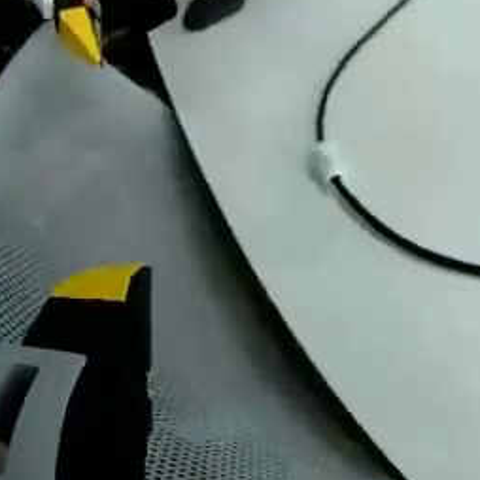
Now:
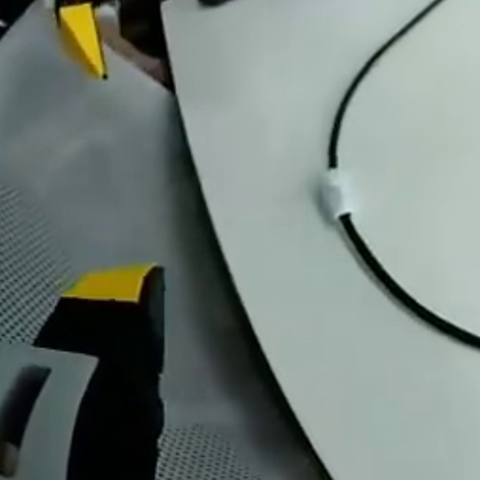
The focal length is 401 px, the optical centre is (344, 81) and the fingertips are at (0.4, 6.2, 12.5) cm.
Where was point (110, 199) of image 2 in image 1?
[123, 204]
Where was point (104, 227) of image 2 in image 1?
[119, 223]
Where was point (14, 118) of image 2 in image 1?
[26, 133]
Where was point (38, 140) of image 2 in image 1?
[51, 153]
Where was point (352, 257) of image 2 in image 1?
[344, 211]
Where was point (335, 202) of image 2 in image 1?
[326, 167]
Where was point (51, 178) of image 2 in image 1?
[66, 183]
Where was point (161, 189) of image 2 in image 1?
[168, 192]
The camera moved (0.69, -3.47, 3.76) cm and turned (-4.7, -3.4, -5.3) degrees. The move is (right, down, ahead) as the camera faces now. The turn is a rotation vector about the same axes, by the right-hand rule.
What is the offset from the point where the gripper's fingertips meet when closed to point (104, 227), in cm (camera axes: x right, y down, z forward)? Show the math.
Same point in image 1: (119, 223)
Lens distortion: too large to triangulate
Estimated depth ≈ 22.3 cm
Right of the camera ≈ -16.3 cm
Down from the camera ≈ 9.9 cm
From the fingertips = (right, down, depth) - fingertips = (-16.3, 9.9, 22.3) - (0.4, 6.2, 12.5) = (-16.7, 3.7, 9.8) cm
Is that point where the fingertips would close? no
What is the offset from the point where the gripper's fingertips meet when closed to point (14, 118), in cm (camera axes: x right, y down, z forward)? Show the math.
Same point in image 1: (26, 133)
Lens distortion: too large to triangulate
Estimated depth ≈ 21.1 cm
Right of the camera ≈ -23.4 cm
Down from the camera ≈ 2.6 cm
From the fingertips = (right, down, depth) - fingertips = (-23.4, 2.6, 21.1) - (0.4, 6.2, 12.5) = (-23.8, -3.6, 8.6) cm
Is that point where the fingertips would close? no
